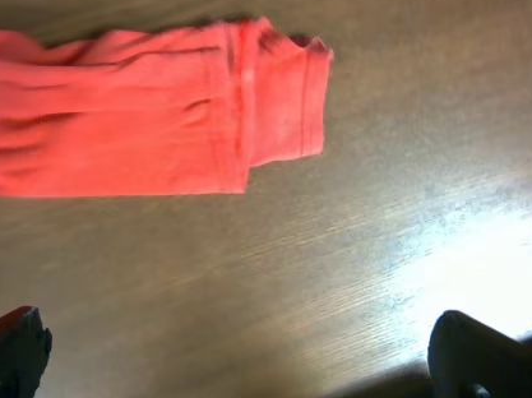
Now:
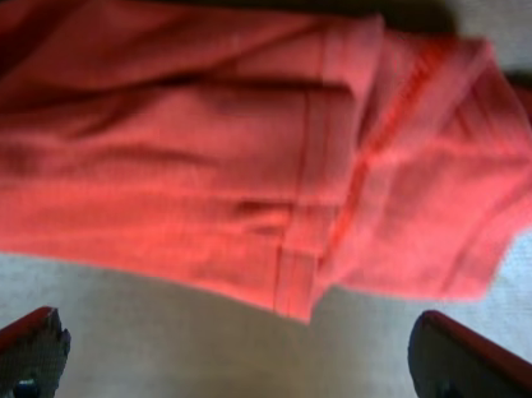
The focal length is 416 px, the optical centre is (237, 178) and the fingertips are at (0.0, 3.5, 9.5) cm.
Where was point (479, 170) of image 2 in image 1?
[285, 69]
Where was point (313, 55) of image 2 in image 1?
[200, 37]
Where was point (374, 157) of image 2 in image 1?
[240, 77]
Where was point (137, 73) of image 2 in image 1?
[129, 54]
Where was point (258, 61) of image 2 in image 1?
[179, 44]
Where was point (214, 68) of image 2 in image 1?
[161, 49]
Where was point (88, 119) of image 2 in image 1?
[112, 67]
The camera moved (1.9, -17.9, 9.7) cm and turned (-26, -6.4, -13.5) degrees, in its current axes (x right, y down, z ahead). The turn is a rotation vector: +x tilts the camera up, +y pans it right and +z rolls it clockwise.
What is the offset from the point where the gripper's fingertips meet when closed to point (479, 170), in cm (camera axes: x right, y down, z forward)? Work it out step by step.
In image 1: (285, 69)
Lens distortion: small
Without the rotation = (285, 69) rotated by (26, 6.4, 13.5) degrees = (411, -157)
Parallax in y = -157 − 170 = -327 px
Pixels from centre = -157 − 178 = -335 px
Depth = (focal length × move down − pixels from centre × move ahead) ÷ parallax = (416 × (-17.9) − (-335) × 9.7) ÷ (-327) = (-7446.4 − (-3249.5)) ÷ (-327) = -4196.9 ÷ (-327) = 12.8 cm
Right of the camera = (x − centre x) × depth ÷ focal length = (479 − 237) × 12.8 ÷ 416 = 7.4 cm
Down from the camera = (y − centre y) × depth ÷ focal length = (170 − 178) × 12.8 ÷ 416 = -0.2 cm
From the fingertips = (right, down, depth) − fingertips = (7.4, -0.2, 12.8) − (0.0, 3.5, 9.5) = (7.4, -3.7, 3.3) cm
Between the fingers? no
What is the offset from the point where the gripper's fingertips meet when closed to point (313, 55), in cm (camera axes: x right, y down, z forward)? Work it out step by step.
In image 1: (200, 37)
Lens distortion: small
Without the rotation = (200, 37) rotated by (26, 6.4, 13.5) degrees = (315, -233)
Parallax in y = -233 − 55 = -288 px
Pixels from centre = -233 − 178 = -411 px
Depth = (focal length × move down − pixels from centre × move ahead) ÷ parallax = (416 × (-17.9) − (-411) × 9.7) ÷ (-288) = (-7446.4 − (-3986.7)) ÷ (-288) = -3459.7 ÷ (-288) = 12.0 cm
Right of the camera = (x − centre x) × depth ÷ focal length = (313 − 237) × 12.0 ÷ 416 = 2.2 cm
Down from the camera = (y − centre y) × depth ÷ focal length = (55 − 178) × 12.0 ÷ 416 = -3.5 cm
From the fingertips = (right, down, depth) − fingertips = (2.2, -3.5, 12.0) − (0.0, 3.5, 9.5) = (2.2, -7.0, 2.5) cm
Between the fingers? no
